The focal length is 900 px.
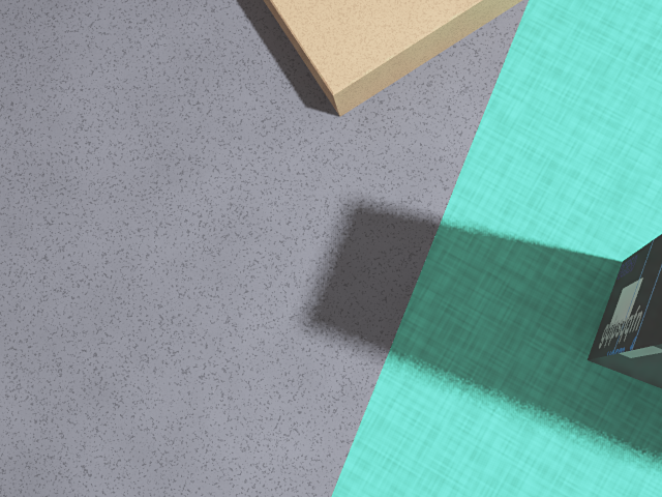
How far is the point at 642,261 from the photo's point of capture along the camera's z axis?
1.231 feet

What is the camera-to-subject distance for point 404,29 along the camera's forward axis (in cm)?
42.4

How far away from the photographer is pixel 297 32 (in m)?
0.429

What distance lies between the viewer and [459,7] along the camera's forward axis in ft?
1.385

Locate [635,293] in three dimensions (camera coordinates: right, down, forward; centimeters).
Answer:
(12.4, 1.8, 36.4)

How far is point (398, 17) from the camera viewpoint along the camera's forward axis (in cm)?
42.5

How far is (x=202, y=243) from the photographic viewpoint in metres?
0.454

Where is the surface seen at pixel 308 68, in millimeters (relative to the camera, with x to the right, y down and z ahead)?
(-11, -92, 460)

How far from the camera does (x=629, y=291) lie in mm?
380

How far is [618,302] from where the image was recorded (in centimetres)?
39.8

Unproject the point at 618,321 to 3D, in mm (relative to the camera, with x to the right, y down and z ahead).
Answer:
(122, 31, 380)

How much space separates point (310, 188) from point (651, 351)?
7.76 inches

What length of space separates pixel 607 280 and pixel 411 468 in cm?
13.0

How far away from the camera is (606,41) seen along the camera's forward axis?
44.9cm

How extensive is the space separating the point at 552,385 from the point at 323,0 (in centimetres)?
21.3
